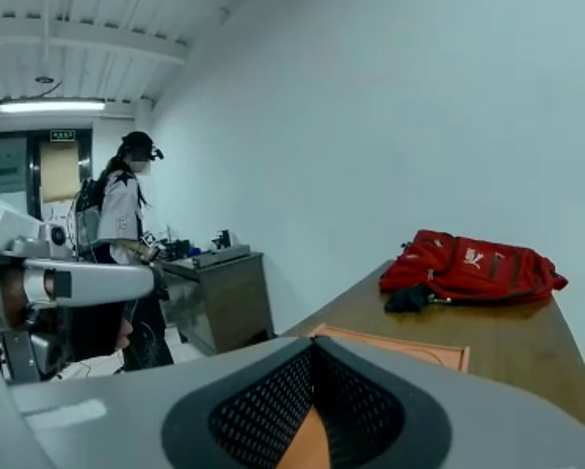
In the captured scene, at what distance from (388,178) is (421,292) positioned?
56.5 centimetres

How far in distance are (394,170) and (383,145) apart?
120 millimetres

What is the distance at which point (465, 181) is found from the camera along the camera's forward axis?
2.399 feet

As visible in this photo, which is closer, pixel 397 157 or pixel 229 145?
pixel 397 157

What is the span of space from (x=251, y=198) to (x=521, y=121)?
148.5cm

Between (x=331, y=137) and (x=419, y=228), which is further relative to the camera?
(x=331, y=137)

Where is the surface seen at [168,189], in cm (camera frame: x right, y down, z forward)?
(-146.0, -52.2, 262.7)

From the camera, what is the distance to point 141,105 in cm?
284.4

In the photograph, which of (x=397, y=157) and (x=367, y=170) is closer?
(x=397, y=157)

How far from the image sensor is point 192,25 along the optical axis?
1.69 meters

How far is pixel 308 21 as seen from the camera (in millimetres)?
1033

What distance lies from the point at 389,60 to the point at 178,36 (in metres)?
2.20

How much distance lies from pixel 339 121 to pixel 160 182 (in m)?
2.59

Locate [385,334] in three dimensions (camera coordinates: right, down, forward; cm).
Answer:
(19.4, 21.7, 46.2)

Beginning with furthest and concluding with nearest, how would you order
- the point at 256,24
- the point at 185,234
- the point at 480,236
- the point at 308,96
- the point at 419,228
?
the point at 185,234 → the point at 256,24 → the point at 308,96 → the point at 419,228 → the point at 480,236

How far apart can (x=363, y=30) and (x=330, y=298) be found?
4.506 ft

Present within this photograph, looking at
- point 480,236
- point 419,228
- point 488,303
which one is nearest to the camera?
point 488,303

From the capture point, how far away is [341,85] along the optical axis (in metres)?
0.99

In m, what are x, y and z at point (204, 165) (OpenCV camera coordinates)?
(-0.762, -0.587, 1.953)

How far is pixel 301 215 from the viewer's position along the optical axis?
130.9 centimetres

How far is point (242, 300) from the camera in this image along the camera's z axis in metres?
1.52

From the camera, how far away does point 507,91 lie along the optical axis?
55.3 cm

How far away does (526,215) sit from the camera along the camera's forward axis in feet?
1.96
